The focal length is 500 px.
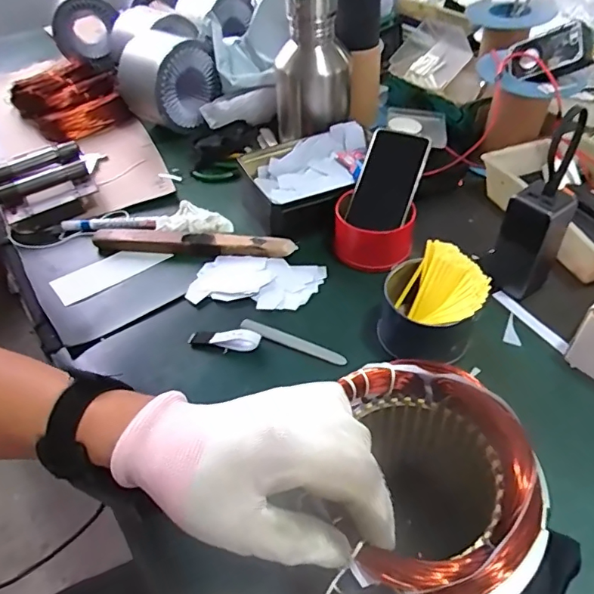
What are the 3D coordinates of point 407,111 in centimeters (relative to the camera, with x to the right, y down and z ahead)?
(19.0, -31.9, 85.4)

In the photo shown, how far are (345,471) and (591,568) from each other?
299 mm

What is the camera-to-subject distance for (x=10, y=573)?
1218 mm

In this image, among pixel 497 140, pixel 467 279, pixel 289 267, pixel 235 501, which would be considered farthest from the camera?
pixel 497 140

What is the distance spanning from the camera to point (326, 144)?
781mm

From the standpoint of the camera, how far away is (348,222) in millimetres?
655

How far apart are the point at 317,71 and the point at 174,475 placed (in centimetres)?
65.3

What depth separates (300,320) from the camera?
0.600m

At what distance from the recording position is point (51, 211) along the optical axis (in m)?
0.742

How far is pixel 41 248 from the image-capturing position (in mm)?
729

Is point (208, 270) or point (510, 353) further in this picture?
point (208, 270)

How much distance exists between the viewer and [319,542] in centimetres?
24.7

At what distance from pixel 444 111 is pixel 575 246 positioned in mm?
352

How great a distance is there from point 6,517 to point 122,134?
991 millimetres

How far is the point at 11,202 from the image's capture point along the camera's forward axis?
757mm

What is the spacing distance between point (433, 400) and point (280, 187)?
465mm

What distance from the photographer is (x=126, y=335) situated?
60.1 centimetres

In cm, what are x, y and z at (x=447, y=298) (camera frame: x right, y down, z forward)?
(15.9, 0.2, 52.2)

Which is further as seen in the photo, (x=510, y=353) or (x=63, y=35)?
(x=63, y=35)

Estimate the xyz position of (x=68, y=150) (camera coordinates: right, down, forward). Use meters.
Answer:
(-0.383, -0.245, 0.832)

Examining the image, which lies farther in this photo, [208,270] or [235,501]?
[208,270]

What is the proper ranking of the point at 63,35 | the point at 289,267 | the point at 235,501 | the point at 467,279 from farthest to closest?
the point at 63,35 > the point at 289,267 > the point at 467,279 > the point at 235,501

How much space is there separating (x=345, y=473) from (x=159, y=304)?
44.3cm
